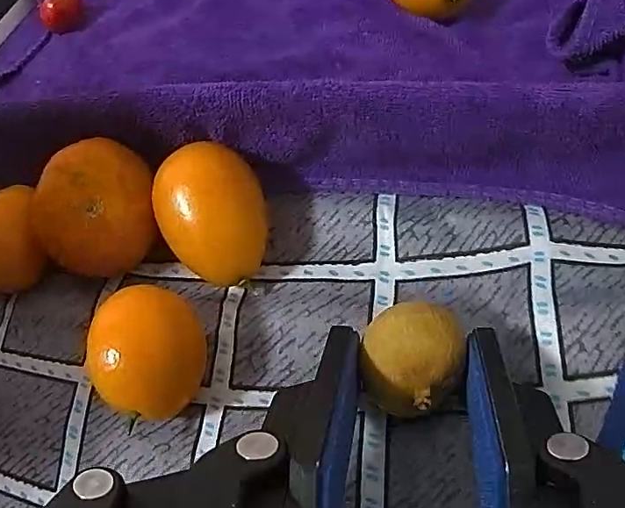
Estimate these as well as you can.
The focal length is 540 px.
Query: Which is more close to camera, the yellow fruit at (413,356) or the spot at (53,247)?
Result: The yellow fruit at (413,356).
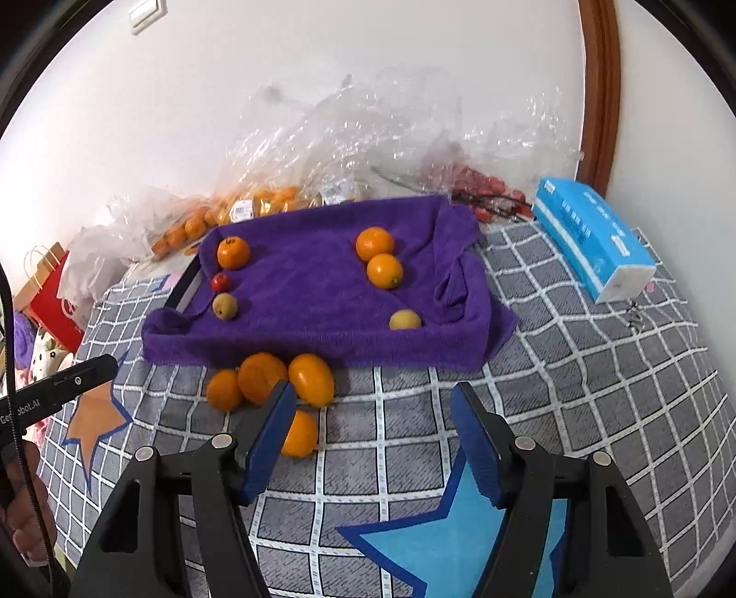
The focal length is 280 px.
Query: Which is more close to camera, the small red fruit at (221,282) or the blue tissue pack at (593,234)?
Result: The blue tissue pack.
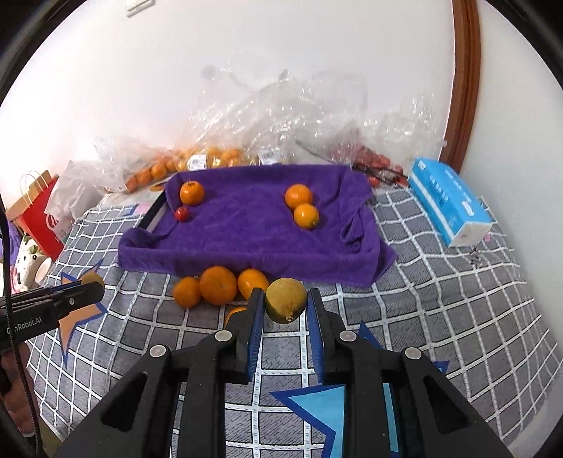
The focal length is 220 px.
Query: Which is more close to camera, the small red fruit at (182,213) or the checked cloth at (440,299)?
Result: The checked cloth.
